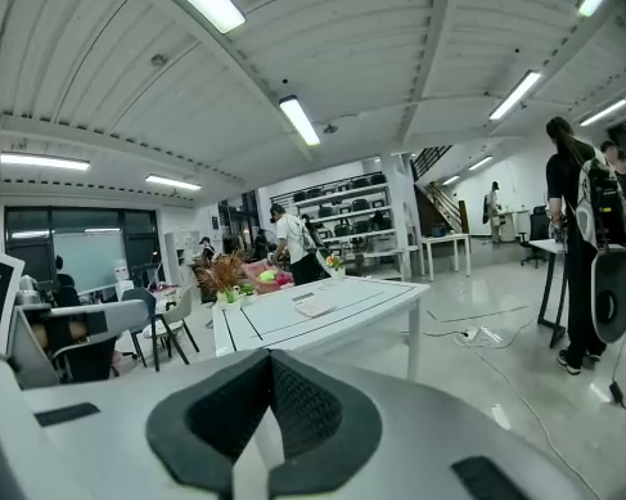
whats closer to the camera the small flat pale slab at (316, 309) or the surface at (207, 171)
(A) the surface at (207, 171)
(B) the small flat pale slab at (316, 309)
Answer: (B) the small flat pale slab at (316, 309)
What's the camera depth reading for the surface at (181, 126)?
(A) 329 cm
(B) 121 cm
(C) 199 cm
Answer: (C) 199 cm
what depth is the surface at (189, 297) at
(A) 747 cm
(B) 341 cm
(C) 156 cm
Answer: (C) 156 cm
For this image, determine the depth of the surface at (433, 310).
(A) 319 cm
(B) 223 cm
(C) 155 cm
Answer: (B) 223 cm
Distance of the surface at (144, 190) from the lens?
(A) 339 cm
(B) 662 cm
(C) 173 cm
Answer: (A) 339 cm
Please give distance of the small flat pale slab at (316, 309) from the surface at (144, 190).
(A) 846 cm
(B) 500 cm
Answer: (B) 500 cm
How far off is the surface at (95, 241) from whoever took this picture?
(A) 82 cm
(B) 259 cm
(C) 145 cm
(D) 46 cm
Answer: (B) 259 cm
